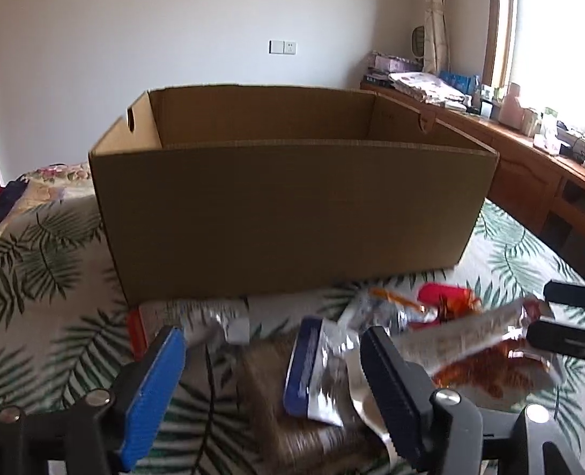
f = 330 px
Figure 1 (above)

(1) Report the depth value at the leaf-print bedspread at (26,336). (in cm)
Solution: Approx. 18.1 centimeters
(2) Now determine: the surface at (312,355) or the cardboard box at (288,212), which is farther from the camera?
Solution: The cardboard box at (288,212)
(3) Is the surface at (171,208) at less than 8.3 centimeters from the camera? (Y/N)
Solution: N
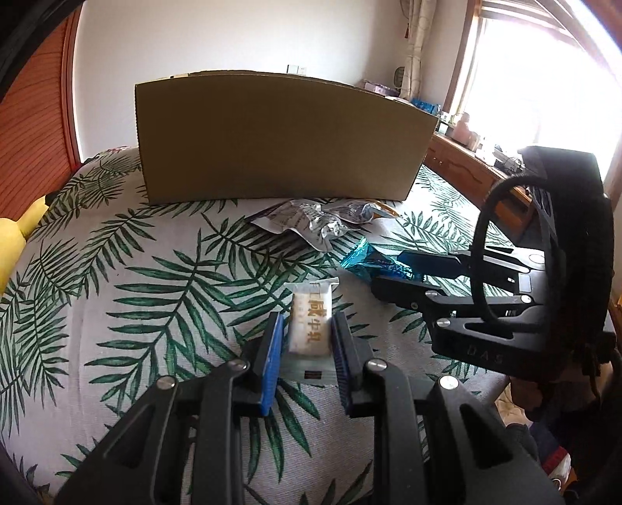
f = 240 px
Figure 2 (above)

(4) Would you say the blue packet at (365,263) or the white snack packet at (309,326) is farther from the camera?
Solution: The blue packet
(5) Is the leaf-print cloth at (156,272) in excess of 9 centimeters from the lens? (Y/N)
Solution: Y
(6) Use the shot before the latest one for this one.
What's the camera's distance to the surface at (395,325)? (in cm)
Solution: Approx. 21.3 centimeters
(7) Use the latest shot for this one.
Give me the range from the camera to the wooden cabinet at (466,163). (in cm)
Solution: Approx. 106.5 centimeters
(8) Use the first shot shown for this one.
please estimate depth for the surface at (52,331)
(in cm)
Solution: Approx. 19.1 centimeters
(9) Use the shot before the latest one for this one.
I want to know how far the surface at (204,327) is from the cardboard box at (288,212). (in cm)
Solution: Approx. 9.0 centimeters
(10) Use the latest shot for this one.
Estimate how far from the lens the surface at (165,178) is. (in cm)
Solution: Approx. 18.2 centimeters
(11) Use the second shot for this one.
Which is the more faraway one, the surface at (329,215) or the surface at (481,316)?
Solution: The surface at (329,215)
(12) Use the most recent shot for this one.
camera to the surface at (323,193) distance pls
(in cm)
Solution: Approx. 25.1 centimeters
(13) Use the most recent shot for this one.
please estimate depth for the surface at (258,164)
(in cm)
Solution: Approx. 20.4 centimeters
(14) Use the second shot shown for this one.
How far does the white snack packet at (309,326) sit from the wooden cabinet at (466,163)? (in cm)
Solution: Approx. 142.4 centimeters
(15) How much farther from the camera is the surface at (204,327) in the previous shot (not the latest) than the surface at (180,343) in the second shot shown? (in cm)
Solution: 8.0 centimeters
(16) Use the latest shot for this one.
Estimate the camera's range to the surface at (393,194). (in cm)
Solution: Approx. 27.8 centimeters
